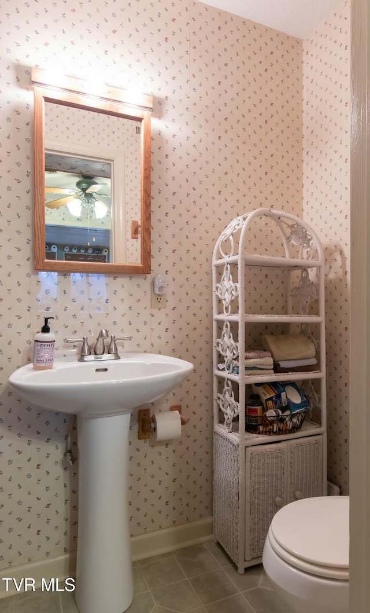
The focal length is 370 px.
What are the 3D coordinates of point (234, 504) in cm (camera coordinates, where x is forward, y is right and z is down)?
(160, 21, 85)

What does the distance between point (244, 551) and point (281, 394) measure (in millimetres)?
670

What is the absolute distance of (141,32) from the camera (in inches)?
67.5

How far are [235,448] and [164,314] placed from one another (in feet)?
2.20

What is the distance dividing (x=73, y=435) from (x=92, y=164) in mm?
1158

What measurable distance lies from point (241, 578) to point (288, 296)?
133cm

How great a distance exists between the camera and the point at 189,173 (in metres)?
1.82

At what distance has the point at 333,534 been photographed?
1075 millimetres

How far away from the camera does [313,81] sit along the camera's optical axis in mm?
2051

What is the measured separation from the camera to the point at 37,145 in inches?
58.3

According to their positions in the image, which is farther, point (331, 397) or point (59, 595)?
point (331, 397)

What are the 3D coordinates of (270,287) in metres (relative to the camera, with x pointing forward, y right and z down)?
(2.02, 0.46, -0.10)

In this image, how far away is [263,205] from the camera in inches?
79.4

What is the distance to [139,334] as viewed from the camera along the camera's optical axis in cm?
170

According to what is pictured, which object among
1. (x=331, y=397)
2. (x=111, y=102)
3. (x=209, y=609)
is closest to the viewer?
(x=209, y=609)

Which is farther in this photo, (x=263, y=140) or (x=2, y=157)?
(x=263, y=140)

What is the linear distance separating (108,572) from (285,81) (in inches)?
97.7

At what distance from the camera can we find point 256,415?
5.36ft

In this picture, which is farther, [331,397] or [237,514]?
[331,397]

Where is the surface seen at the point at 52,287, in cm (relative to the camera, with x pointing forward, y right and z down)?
(154, -55, -8)

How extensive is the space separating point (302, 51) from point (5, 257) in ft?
6.53

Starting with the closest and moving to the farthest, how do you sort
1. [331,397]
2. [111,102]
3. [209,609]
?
1. [209,609]
2. [111,102]
3. [331,397]

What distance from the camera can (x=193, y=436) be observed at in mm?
1811
